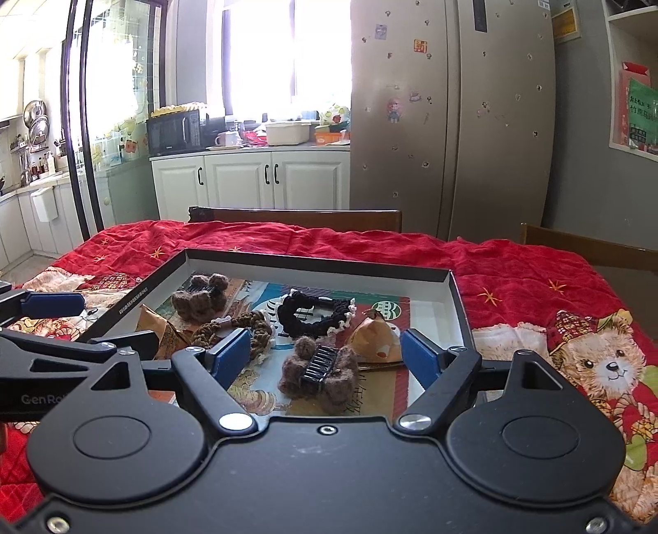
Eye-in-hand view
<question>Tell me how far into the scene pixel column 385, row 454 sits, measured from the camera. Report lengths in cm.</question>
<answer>About 4.7 centimeters.</answer>
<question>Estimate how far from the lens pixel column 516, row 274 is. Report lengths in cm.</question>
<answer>About 36.3 centimeters.</answer>
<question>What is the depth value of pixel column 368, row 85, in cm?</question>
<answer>About 106.6 centimeters.</answer>
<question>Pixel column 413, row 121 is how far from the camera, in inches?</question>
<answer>About 43.3 inches.</answer>
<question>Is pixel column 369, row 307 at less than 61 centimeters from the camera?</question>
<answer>Yes.</answer>
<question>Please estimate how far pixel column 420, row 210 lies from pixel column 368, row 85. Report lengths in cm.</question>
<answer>About 56.4 centimeters.</answer>
